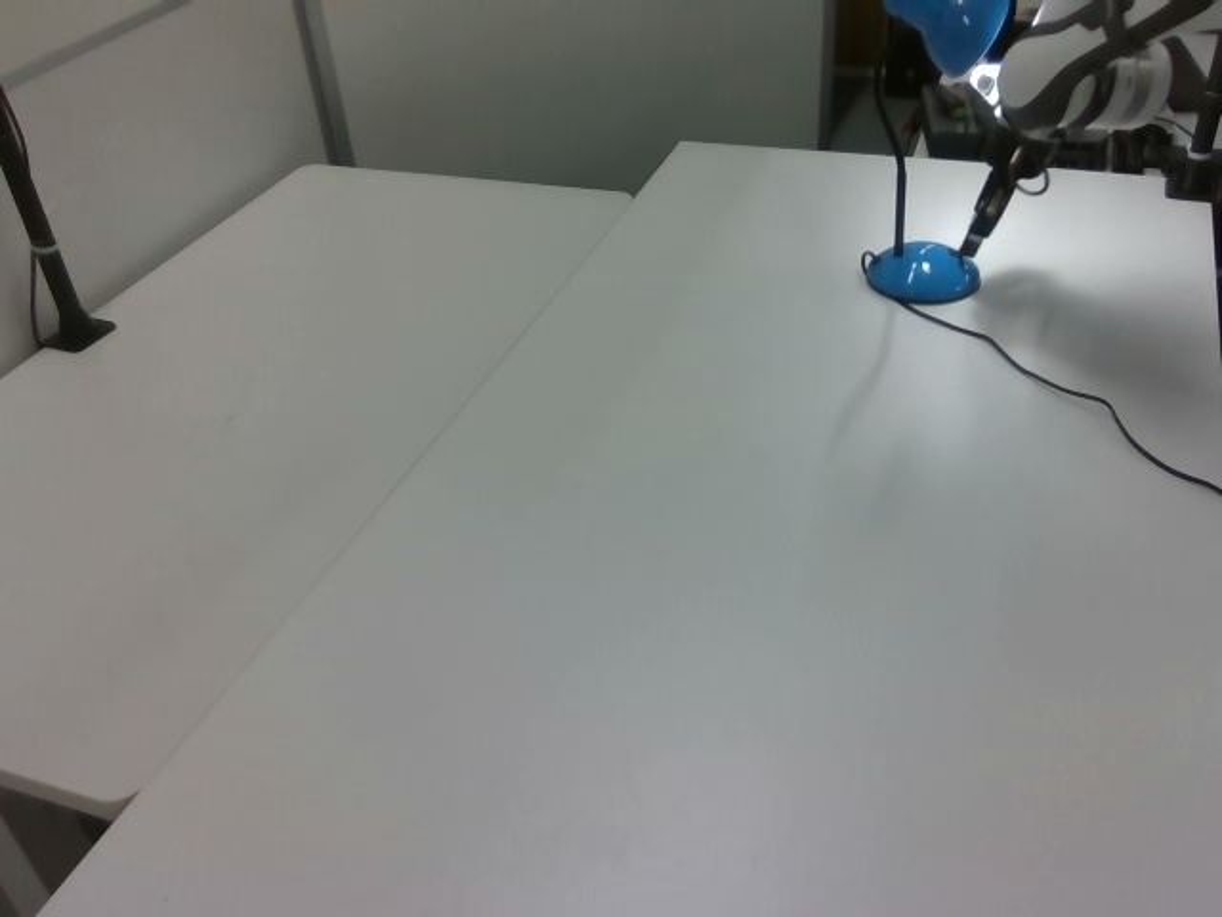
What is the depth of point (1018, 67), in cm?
115.0
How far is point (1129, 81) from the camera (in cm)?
115.2
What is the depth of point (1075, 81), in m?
1.115
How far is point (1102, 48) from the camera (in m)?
1.075
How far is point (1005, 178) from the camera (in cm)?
134.1
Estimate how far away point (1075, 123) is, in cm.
117.3
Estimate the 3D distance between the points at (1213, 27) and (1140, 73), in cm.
13.6
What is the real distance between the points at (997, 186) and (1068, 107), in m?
0.205
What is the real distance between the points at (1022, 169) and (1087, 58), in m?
0.244
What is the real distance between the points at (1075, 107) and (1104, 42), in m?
0.086
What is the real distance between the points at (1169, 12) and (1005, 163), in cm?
32.2
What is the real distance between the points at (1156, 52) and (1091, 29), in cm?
12.8
